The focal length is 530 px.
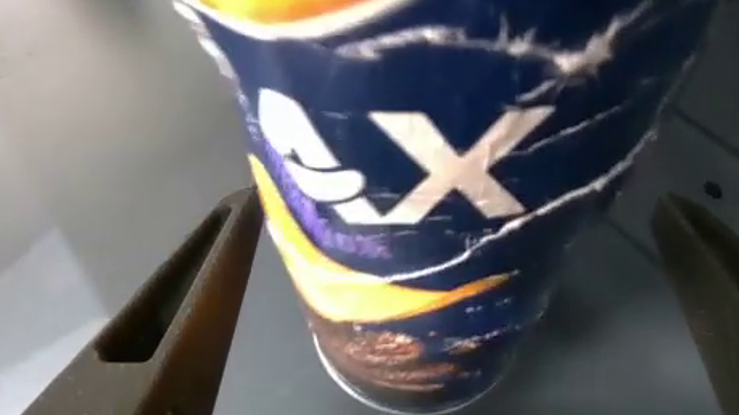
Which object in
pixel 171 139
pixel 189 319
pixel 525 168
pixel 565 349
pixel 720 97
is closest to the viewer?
pixel 525 168

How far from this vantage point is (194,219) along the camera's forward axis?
0.643 feet

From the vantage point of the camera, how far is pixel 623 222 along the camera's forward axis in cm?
17.5

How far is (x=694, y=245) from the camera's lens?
0.10m

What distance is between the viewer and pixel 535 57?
0.04 metres

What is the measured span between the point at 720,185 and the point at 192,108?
195 millimetres

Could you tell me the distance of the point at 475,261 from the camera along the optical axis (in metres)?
0.06

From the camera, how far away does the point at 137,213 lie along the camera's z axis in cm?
19.9

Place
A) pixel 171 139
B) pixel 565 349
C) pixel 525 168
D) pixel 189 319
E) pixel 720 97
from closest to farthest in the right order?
pixel 525 168 < pixel 189 319 < pixel 720 97 < pixel 565 349 < pixel 171 139

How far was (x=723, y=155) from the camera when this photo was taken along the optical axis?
129mm

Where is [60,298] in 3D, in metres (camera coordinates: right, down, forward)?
(-0.101, 0.030, 0.183)

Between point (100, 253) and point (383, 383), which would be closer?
point (383, 383)

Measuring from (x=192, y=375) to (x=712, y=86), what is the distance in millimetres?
132

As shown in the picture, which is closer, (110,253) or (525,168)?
(525,168)

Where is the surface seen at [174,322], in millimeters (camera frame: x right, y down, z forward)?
(-31, 19, 87)

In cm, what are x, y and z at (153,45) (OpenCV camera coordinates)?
(-9.6, -7.3, 25.0)

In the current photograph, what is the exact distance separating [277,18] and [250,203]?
8.7cm

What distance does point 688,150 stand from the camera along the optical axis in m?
0.14

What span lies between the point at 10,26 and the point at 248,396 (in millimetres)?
218

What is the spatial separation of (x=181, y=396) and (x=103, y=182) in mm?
146

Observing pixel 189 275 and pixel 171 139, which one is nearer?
pixel 189 275

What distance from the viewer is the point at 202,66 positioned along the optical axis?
240 mm

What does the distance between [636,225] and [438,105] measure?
0.16 meters
